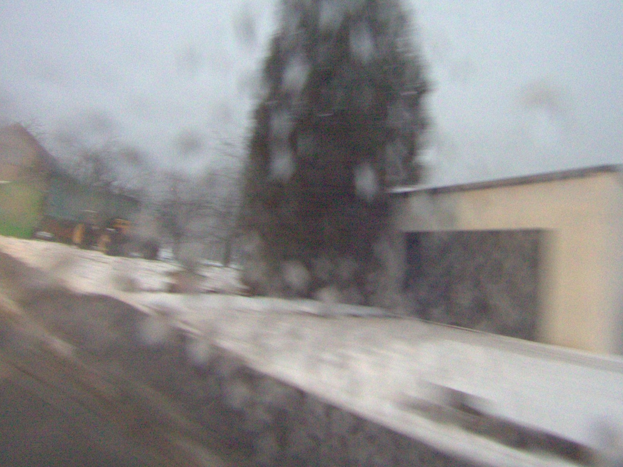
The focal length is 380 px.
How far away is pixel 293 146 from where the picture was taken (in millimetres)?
8807

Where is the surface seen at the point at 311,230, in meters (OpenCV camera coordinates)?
(0.01, -0.05, 8.65)

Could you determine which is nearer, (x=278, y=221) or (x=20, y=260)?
(x=278, y=221)

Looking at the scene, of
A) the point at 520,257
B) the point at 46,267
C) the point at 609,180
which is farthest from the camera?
the point at 46,267

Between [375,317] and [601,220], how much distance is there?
4772 mm

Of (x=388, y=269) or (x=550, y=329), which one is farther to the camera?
(x=388, y=269)

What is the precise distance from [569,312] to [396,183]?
4460 millimetres

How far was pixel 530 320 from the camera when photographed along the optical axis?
726 centimetres

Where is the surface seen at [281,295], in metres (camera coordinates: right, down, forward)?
(-0.65, 1.32, 8.49)

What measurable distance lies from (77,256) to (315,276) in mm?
7544

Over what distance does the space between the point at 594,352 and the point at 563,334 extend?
57 cm

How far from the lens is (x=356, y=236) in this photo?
9.35 meters

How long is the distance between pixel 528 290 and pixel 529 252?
2.39 feet

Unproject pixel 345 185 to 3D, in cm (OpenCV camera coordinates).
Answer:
(80, -105, 886)

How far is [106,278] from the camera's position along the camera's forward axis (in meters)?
8.85

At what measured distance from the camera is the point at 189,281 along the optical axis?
7.64 meters

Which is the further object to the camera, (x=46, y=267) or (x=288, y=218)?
(x=46, y=267)

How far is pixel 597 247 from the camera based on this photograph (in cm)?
626

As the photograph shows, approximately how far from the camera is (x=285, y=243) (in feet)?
27.9

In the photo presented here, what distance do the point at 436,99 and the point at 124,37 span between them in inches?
35.5

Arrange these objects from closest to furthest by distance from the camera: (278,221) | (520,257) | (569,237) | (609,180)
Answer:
(609,180) → (569,237) → (520,257) → (278,221)

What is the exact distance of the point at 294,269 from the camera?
8.59 m

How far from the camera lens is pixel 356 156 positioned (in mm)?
8570
